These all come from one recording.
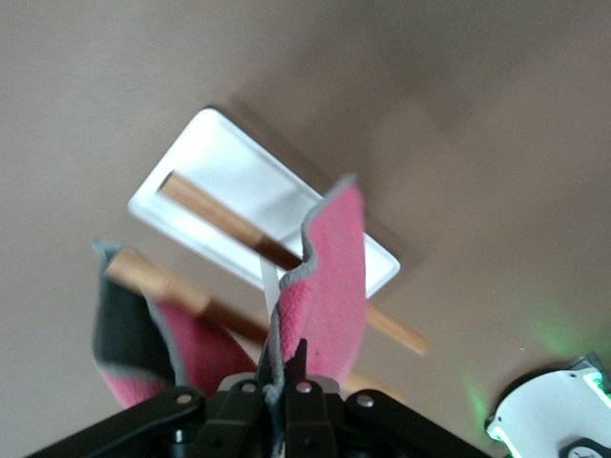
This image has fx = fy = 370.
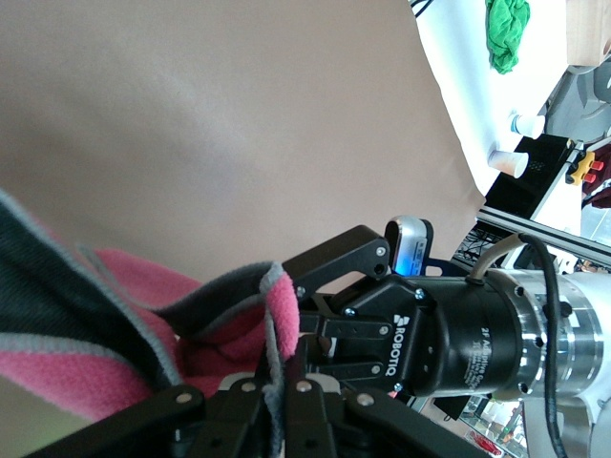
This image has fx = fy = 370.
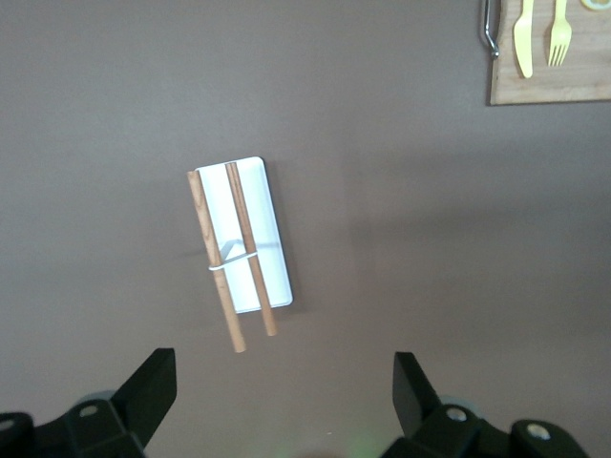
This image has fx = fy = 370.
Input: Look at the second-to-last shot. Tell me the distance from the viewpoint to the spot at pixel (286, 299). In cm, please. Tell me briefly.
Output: Estimated at 16.3 centimetres.
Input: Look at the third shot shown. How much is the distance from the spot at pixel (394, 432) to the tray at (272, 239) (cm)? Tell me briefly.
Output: It comes to 42.1 centimetres.
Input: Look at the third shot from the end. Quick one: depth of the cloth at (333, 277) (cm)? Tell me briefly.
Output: Maybe 19.8 centimetres.
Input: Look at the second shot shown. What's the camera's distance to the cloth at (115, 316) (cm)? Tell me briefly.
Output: Roughly 19.6 centimetres from the viewpoint.
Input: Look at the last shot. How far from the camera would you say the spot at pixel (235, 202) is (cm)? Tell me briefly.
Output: Somewhere near 46.1 centimetres.
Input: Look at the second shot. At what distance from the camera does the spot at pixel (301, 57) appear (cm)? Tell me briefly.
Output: The spot at pixel (301, 57) sits about 55.1 centimetres away.
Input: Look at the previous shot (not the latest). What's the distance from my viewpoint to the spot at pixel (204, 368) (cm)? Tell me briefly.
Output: About 18.3 centimetres from the camera.
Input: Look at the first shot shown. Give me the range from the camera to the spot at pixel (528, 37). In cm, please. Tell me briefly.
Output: The camera is 29.1 centimetres from the spot at pixel (528, 37).
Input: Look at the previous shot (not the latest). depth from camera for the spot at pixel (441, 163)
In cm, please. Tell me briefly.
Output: The depth is 91.3 centimetres.
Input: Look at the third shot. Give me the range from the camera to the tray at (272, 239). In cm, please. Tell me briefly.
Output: 57.9 centimetres.
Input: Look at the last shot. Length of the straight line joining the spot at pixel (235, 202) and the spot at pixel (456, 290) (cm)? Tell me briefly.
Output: I get 38.4 centimetres.
